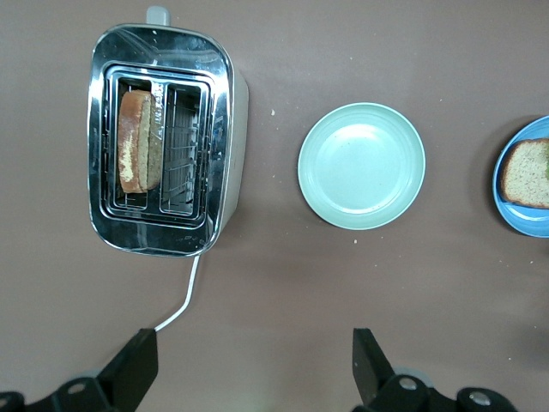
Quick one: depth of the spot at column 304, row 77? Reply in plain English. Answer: I'd estimate 514 mm.
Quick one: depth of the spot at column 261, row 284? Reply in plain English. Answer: I'd estimate 589 mm.
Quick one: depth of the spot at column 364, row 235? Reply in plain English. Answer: I'd estimate 569 mm.
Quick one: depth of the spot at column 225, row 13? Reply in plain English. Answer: I'd estimate 496 mm.
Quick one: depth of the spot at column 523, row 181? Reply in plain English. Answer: I'd estimate 525 mm.
